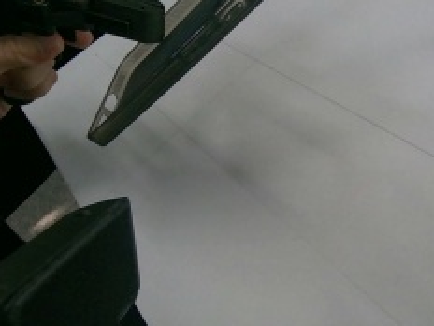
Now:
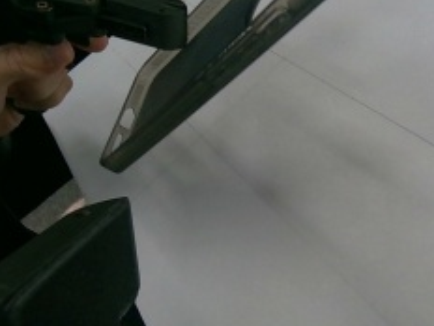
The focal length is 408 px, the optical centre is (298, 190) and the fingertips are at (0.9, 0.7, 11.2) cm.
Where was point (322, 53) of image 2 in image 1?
[286, 54]
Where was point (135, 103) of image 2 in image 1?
[117, 90]
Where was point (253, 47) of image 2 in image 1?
[219, 29]
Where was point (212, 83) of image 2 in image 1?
[186, 60]
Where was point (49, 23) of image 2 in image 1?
[44, 16]
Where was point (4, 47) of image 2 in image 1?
[0, 39]
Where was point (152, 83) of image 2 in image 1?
[133, 73]
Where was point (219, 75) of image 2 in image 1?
[192, 53]
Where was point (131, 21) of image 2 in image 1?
[115, 17]
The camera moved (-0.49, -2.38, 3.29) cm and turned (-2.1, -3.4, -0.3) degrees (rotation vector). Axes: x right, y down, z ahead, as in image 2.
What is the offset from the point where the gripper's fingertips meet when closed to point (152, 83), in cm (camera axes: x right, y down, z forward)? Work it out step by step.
Match in image 1: (133, 73)
Lens distortion: small
With the camera's turn undone = (133, 73) rotated by (2.1, 3.4, 0.3) degrees = (160, 59)
Shift in y = 59 − 83 = -24 px
Pixels from centre = 59 − 190 = -131 px
Depth = (focal length × move down − pixels from centre × move ahead) ÷ shift = (408 × (-2.38) − (-131) × 3.29) ÷ (-24) = (-971.04 − (-430.99)) ÷ (-24) = -540.05 ÷ (-24) = 22.5 cm
Right of the camera = (x − centre x) × depth ÷ focal length = (152 − 298) × 22.5 ÷ 408 = -8.1 cm
Down from the camera = (y − centre y) × depth ÷ focal length = (83 − 190) × 22.5 ÷ 408 = -5.9 cm
Offset = (right, down, depth) − fingertips = (-8.1, -5.9, 22.5) − (0.9, 0.7, 11.2) = (-9.0, -6.6, 11.3) cm
Between the fingers? no
